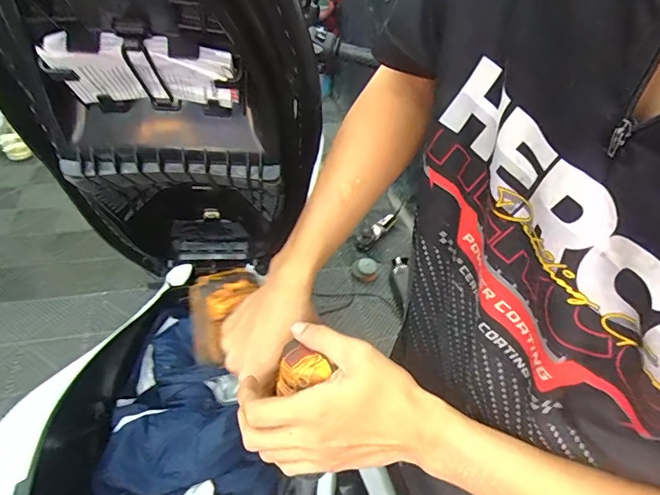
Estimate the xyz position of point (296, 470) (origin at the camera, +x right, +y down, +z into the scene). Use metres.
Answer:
(-0.026, 0.176, 0.357)

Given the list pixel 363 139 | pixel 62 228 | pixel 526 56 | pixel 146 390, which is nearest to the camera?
pixel 526 56

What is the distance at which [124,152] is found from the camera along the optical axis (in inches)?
20.60

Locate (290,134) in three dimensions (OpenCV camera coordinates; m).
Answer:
(-0.049, -0.141, 0.559)

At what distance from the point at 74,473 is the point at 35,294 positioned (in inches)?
52.29

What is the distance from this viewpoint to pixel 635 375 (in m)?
0.239

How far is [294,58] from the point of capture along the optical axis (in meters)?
0.447

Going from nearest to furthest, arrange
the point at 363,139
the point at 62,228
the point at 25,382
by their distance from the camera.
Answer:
the point at 363,139, the point at 25,382, the point at 62,228

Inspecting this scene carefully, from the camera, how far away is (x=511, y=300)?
0.293 metres

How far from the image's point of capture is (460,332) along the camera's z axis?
0.361 meters

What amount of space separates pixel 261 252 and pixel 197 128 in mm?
300

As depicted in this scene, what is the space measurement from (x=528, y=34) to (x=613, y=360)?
0.606 feet

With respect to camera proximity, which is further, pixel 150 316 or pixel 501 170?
pixel 150 316

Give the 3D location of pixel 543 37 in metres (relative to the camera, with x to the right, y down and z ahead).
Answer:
(0.112, -0.110, 0.235)

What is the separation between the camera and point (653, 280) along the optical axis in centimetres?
20.6

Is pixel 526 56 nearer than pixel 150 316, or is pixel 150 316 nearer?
pixel 526 56

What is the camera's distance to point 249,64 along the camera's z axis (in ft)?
1.384

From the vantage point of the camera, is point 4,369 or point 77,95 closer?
point 77,95

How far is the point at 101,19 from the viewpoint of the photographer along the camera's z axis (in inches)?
13.73

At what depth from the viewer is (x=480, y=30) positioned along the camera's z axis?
28.6cm

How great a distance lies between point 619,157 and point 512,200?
75 mm

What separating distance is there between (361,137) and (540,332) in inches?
9.41

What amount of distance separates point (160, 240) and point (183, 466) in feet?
1.329
